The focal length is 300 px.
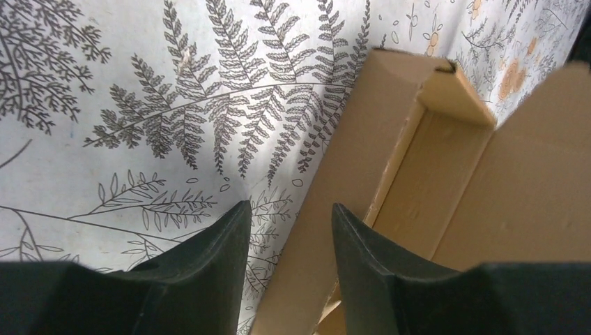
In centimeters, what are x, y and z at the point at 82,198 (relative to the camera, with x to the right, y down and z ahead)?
(-7.5, 1.0, 10.3)

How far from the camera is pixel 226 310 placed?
0.296 ft

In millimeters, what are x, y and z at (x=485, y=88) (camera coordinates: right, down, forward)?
(193, -84, 304)

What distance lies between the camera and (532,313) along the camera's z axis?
0.030 meters

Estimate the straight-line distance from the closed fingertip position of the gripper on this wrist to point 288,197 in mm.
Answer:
22

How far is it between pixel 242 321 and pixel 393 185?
14.6 centimetres

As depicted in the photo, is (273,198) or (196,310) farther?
(273,198)

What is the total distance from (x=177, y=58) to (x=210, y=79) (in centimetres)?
1.5

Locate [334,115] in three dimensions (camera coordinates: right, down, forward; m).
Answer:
(0.021, -0.031, 0.171)

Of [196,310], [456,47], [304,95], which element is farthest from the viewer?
[456,47]

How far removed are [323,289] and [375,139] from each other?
85mm

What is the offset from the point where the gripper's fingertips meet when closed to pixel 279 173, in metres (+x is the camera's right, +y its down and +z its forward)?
(-0.007, -0.017, 0.010)

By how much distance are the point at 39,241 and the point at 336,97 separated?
0.143 metres

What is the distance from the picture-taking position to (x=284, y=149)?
6.12 inches

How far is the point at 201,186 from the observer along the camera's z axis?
0.432ft

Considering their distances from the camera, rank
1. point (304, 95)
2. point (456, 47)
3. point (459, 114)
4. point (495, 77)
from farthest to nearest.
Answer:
1. point (495, 77)
2. point (456, 47)
3. point (459, 114)
4. point (304, 95)

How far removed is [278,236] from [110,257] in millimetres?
87

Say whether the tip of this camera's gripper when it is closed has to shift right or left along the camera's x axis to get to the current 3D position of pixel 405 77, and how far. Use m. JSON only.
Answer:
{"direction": "right", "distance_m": 0.056}

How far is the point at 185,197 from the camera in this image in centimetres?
12.9

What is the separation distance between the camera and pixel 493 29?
26.6 cm

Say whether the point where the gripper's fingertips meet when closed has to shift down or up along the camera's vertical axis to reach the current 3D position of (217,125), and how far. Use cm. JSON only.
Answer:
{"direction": "up", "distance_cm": 3.8}

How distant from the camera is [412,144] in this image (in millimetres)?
229

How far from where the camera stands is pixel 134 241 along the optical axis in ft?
0.397

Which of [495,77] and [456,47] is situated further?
[495,77]

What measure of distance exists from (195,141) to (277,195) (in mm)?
58

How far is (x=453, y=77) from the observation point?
0.142 meters

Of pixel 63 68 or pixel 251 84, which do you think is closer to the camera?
pixel 63 68
